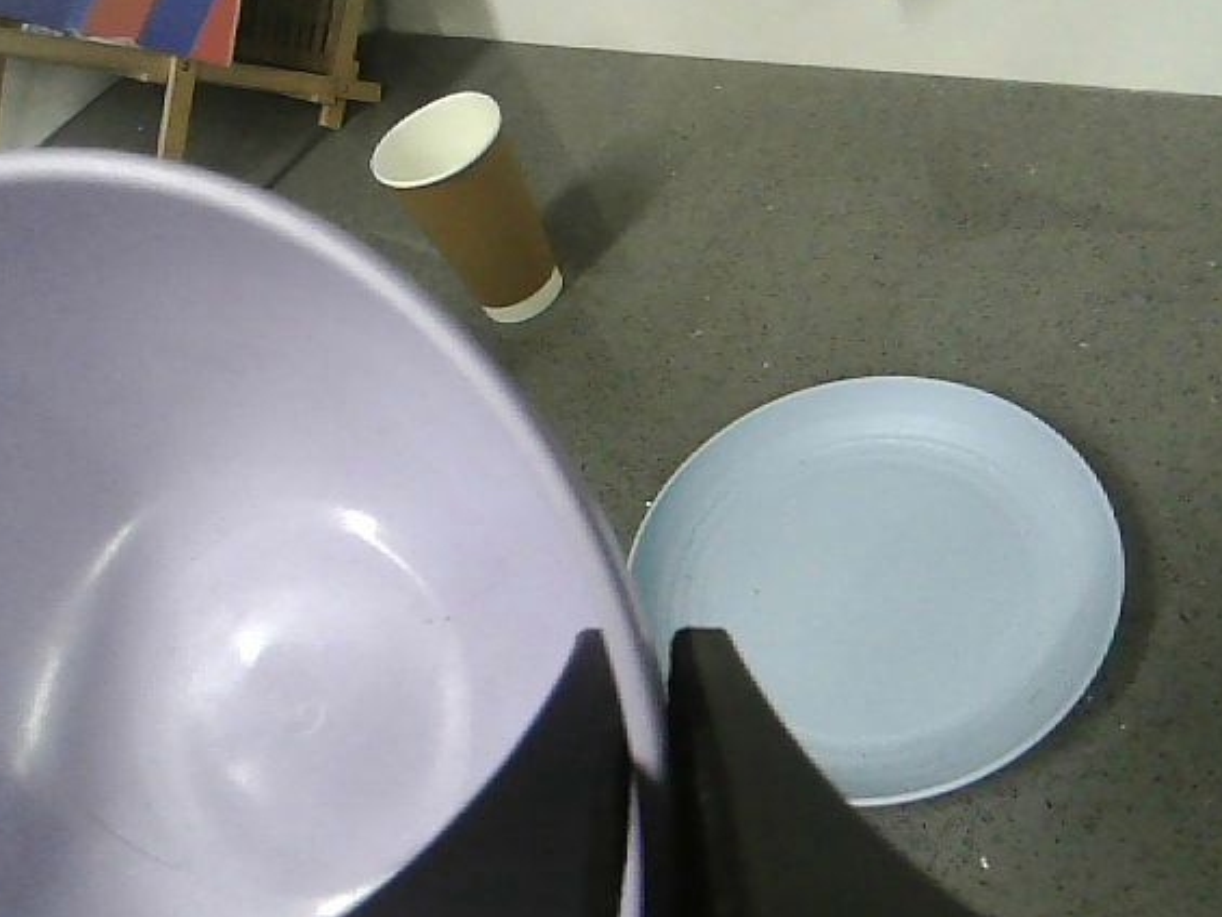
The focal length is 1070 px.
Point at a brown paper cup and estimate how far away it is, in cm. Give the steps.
Location: (470, 206)
Endpoints: (422, 106), (506, 322)
Size in pixels = √((506 − 422)² + (322 − 106)²) = 232 px
Physical size ≈ 14.7 cm
Distance = focal length × physical size / size in pixels = 1070 × 14.7 / 232 = 67.8 cm
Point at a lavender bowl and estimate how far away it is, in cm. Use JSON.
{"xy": [249, 602], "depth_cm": 16.2}
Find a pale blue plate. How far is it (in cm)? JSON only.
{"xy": [881, 585], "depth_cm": 49.9}
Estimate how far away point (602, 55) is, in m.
0.946
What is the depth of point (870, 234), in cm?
67.6
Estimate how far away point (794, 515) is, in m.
0.540
